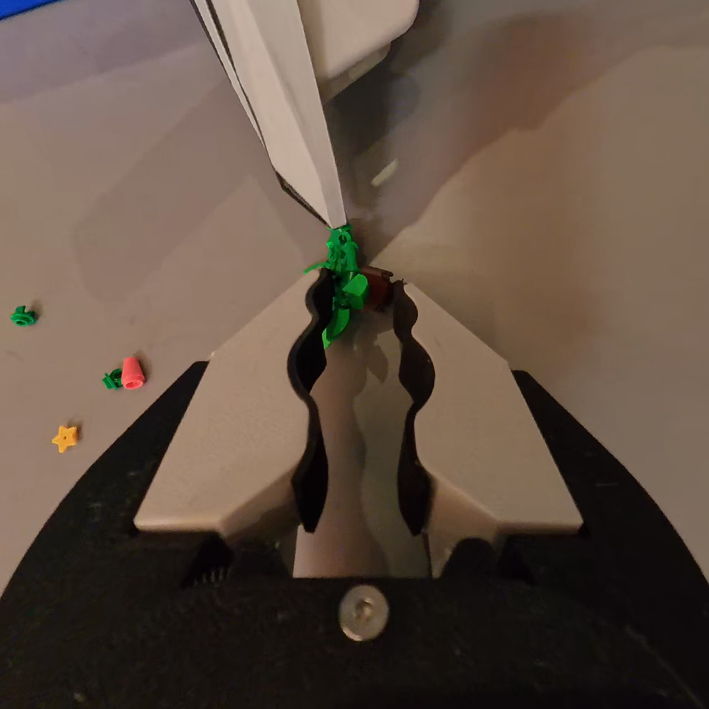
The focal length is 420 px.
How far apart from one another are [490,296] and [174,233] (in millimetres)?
137

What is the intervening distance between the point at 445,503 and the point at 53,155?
24.5 cm

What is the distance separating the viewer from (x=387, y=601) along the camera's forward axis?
5.4 centimetres

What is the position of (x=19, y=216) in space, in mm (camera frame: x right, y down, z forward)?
(-158, -67, 203)

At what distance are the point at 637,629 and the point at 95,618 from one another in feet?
0.22

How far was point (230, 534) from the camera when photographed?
6.6cm

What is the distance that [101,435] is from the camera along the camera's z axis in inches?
6.74

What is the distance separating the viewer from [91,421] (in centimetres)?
17.3

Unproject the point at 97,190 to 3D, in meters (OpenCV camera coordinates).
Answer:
(-0.119, -0.078, 0.197)

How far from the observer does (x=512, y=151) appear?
6.39 inches

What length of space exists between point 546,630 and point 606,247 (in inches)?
5.51

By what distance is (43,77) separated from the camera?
220 millimetres

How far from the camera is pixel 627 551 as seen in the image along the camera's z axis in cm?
6.1

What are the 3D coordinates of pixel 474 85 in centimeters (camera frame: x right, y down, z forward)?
(5.2, -11.7, 17.2)

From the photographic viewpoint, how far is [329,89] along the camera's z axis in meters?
0.14

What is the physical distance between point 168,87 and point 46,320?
0.410 ft

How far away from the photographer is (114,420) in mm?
171

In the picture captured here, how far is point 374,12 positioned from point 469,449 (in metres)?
0.12
